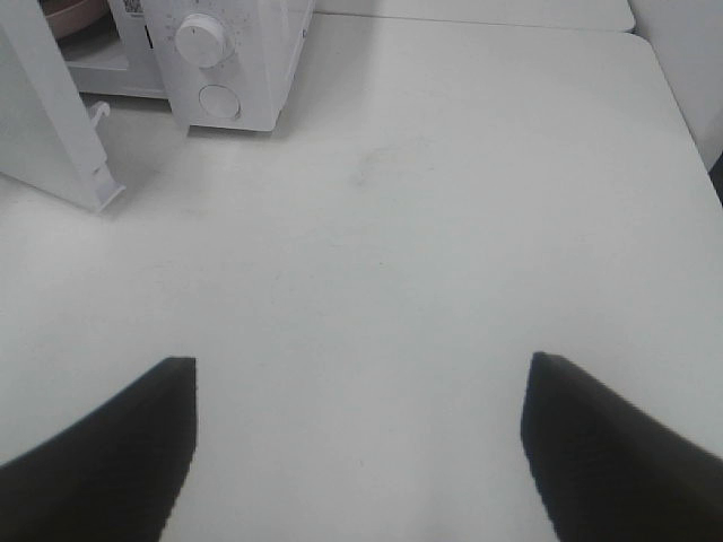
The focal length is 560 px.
1. what correction lines the end effector up with the microwave seen at [237, 57]? horizontal and vertical
Measure in mm.
92 mm left, 55 mm up
2. Please estimate how far the microwave seen at [237, 57] lies ahead of the gripper tips along its pointing axis. Measure in mm.
Approximately 385 mm
